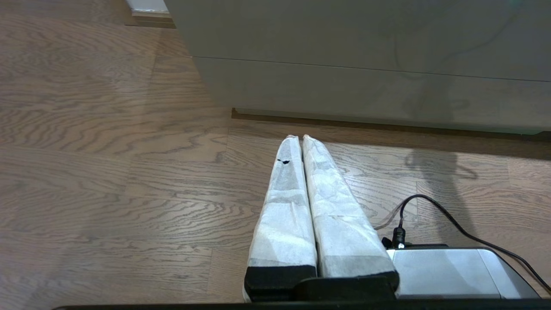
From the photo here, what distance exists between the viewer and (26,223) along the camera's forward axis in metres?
0.859

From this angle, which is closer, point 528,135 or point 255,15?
point 255,15

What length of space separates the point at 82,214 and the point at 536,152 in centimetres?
147.8

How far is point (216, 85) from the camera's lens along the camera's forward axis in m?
0.744

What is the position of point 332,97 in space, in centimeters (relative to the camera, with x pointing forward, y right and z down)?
(75.5, 14.9, -16.5)

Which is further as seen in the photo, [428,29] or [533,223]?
[533,223]

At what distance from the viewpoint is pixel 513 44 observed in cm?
49.9

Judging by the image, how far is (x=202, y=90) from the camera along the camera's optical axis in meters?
0.983

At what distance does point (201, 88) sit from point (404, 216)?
2.599 feet

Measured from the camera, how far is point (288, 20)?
19.16 inches

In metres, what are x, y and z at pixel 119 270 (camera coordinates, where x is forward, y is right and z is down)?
(0.825, -0.464, 0.328)

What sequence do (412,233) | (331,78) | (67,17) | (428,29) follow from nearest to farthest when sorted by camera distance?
(428,29) → (331,78) → (412,233) → (67,17)

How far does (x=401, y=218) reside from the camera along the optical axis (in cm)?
86.1

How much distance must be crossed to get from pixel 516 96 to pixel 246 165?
2.407 ft

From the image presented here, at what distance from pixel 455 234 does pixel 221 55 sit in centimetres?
84.6

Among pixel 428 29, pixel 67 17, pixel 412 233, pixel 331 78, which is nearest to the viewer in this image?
pixel 428 29

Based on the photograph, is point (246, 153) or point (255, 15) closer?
point (255, 15)

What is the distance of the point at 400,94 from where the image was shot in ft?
2.323

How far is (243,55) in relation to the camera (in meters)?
0.599

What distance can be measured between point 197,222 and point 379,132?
65.7 cm

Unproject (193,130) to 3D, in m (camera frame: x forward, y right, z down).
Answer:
(0.945, -0.279, -0.099)

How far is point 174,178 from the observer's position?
0.899m

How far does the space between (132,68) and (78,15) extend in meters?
0.338
